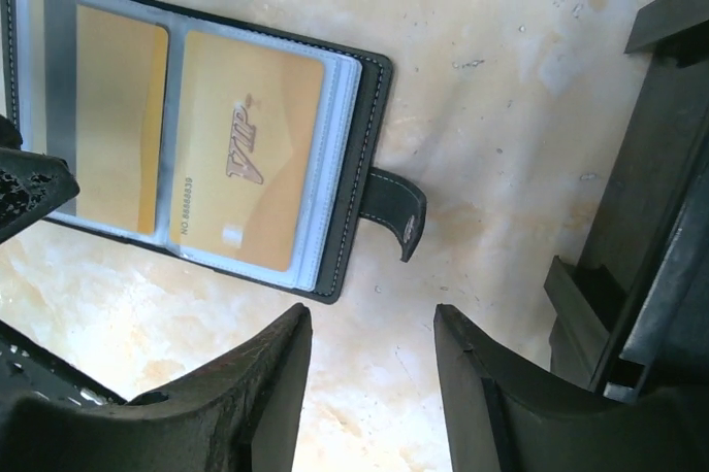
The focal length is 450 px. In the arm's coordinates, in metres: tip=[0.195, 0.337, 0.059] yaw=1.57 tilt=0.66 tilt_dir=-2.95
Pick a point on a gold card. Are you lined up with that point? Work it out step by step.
Gold card: pixel (250, 85)
Going straight down, the gripper lands at: (392, 274)
Error right in the image ≈ -0.052 m
Error up in the image ≈ 0.076 m
Image right, in the arm's axes = (cos(yaw), sin(yaw)) = (cos(1.57), sin(1.57)) = (0.001, 1.000)
Image up, in the arm's axes = (-sin(yaw), cos(yaw)) = (-1.000, 0.001)
Move = error right * image right + error up * image up = -0.052 * (0.001, 1.000) + 0.076 * (-1.000, 0.001) = (-0.076, -0.052) m
Goal = tip + move = (0.195, 0.337) + (-0.076, -0.052) = (0.119, 0.285) m
Length of the move = sqrt((-0.076)^2 + (-0.052)^2) = 0.092 m
Lined up (within 0.02 m)? 0.092 >= 0.02, so no
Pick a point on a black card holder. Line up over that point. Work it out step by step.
Black card holder: pixel (381, 198)
Going straight down, the gripper lands at: (392, 274)
Error right in the image ≈ -0.004 m
Error up in the image ≈ 0.033 m
Image right, in the arm's axes = (cos(yaw), sin(yaw)) = (cos(1.57), sin(1.57)) = (0.001, 1.000)
Image up, in the arm's axes = (-sin(yaw), cos(yaw)) = (-1.000, 0.001)
Move = error right * image right + error up * image up = -0.004 * (0.001, 1.000) + 0.033 * (-1.000, 0.001) = (-0.033, -0.004) m
Goal = tip + move = (0.195, 0.337) + (-0.033, -0.004) = (0.162, 0.333) m
Length of the move = sqrt((-0.033)^2 + (-0.004)^2) = 0.033 m
Lined up before the move (within 0.02 m)? 0.033 >= 0.02, so no
